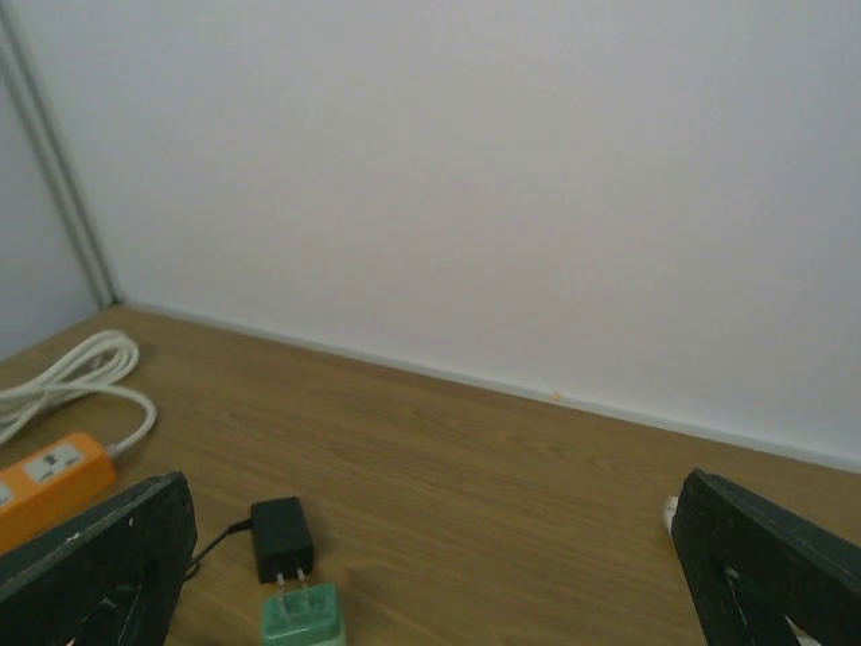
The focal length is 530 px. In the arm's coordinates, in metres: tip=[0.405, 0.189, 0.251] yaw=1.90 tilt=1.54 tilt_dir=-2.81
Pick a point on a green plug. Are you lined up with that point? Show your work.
Green plug: pixel (303, 618)
Going straight down, the gripper lands: below the image
Error right in the image ≈ -0.078 m
Error up in the image ≈ 0.104 m
Image right, in the arm's axes = (cos(yaw), sin(yaw)) = (cos(1.90), sin(1.90)) = (-0.323, 0.946)
Image up, in the arm's axes = (-sin(yaw), cos(yaw)) = (-0.946, -0.323)
Move = error right · image right + error up · image up = -0.078 · (-0.323, 0.946) + 0.104 · (-0.946, -0.323) = (-0.073, -0.107) m
Goal = tip + move = (0.405, 0.189) + (-0.073, -0.107) = (0.332, 0.082) m
Length of the move = √((-0.073)² + (-0.107)²) = 0.130 m
Lined up (within 0.02 m)? 0.130 ≥ 0.02, so no
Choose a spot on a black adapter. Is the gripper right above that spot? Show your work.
Black adapter: pixel (283, 541)
Going straight down, the gripper lands: below the image
Error right in the image ≈ -0.107 m
Error up in the image ≈ 0.167 m
Image right, in the arm's axes = (cos(yaw), sin(yaw)) = (cos(1.90), sin(1.90)) = (-0.323, 0.946)
Image up, in the arm's axes = (-sin(yaw), cos(yaw)) = (-0.946, -0.323)
Move = error right · image right + error up · image up = -0.107 · (-0.323, 0.946) + 0.167 · (-0.946, -0.323) = (-0.123, -0.155) m
Goal = tip + move = (0.405, 0.189) + (-0.123, -0.155) = (0.282, 0.034) m
Length of the move = √((-0.123)² + (-0.155)²) = 0.198 m
Lined up (within 0.02 m)? 0.198 ≥ 0.02, so no
